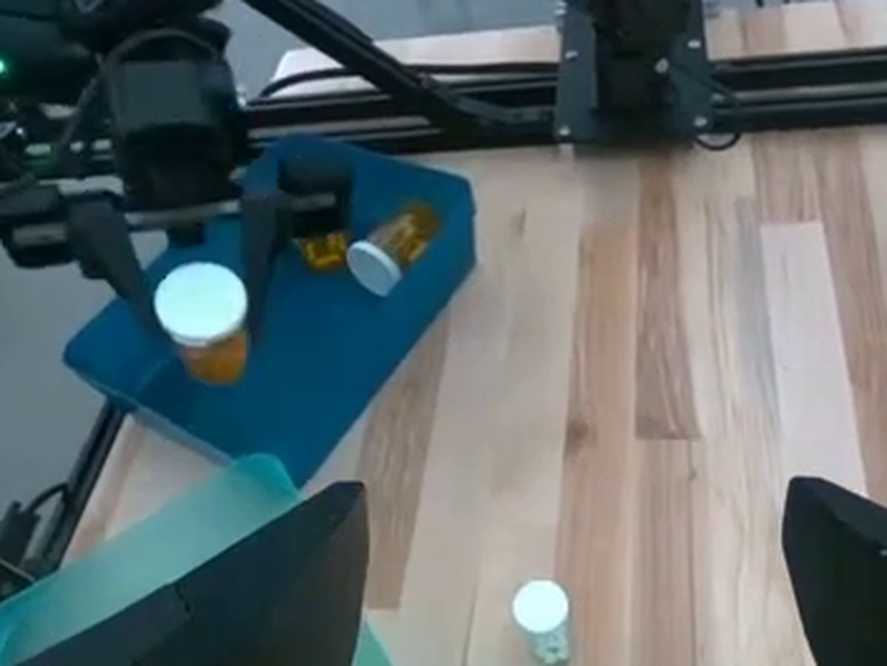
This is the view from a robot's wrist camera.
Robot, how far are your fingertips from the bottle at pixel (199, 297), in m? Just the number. 0.362
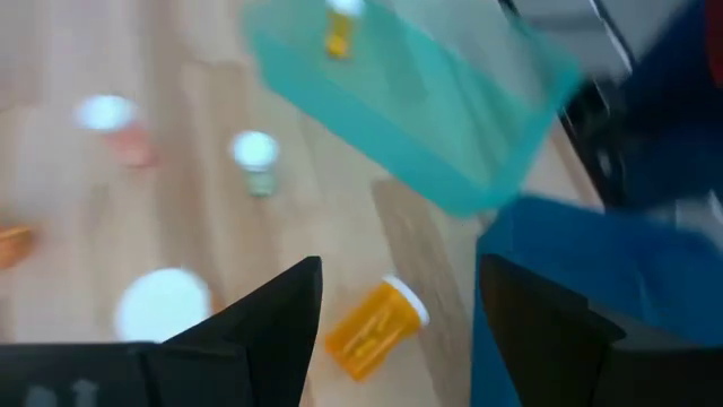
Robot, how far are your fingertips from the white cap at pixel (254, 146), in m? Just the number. 0.176
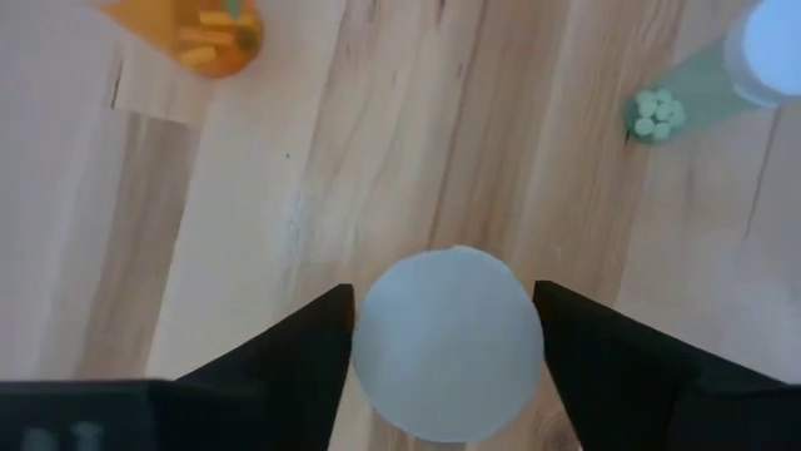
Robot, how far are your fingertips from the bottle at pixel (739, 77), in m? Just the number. 0.097
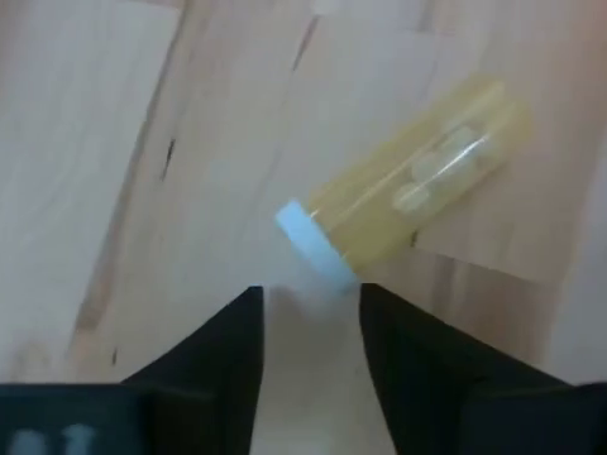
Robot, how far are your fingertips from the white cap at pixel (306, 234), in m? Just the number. 0.019
